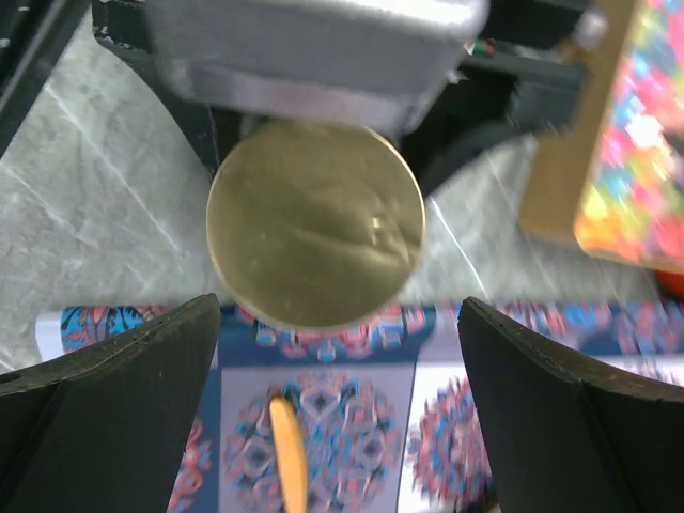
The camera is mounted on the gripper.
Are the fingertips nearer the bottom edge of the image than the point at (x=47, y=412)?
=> no
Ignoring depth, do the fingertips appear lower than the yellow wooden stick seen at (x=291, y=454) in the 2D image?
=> no
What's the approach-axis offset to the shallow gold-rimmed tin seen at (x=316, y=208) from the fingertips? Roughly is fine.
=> about 3 centimetres
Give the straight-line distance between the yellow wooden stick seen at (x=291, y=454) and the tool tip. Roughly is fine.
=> about 15 centimetres
